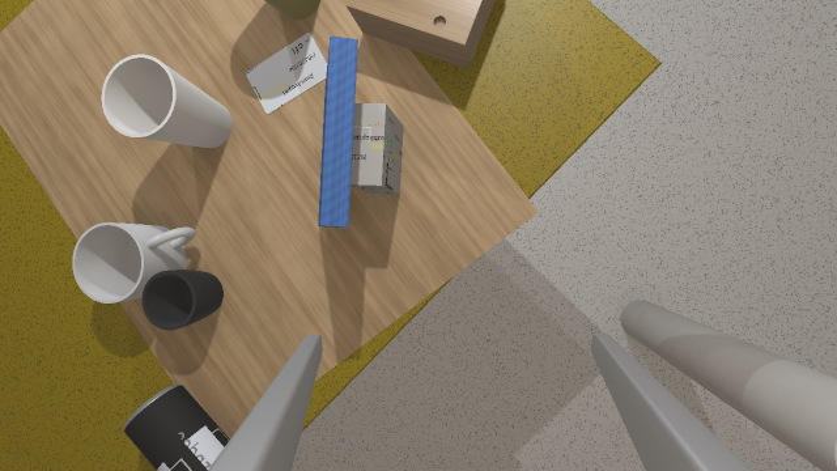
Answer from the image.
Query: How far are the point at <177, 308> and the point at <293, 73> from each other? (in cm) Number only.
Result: 29
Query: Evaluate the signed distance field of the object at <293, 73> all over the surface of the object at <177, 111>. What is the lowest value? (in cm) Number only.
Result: 4
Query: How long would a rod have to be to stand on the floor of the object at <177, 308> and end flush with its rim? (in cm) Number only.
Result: 5
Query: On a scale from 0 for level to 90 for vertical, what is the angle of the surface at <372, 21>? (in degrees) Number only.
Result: 90
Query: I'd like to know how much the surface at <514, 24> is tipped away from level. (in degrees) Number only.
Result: 0
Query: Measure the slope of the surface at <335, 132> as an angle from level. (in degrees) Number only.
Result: 22
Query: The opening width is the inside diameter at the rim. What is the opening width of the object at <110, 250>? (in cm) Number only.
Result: 8
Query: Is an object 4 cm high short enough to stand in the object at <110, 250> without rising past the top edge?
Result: Yes.
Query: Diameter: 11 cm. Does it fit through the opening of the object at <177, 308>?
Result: No.
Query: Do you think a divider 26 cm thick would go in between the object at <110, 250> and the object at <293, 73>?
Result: No.
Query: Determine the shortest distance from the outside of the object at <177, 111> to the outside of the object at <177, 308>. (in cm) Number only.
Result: 13
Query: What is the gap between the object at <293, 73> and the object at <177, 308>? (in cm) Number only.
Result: 19
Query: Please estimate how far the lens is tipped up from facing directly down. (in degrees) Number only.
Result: 9
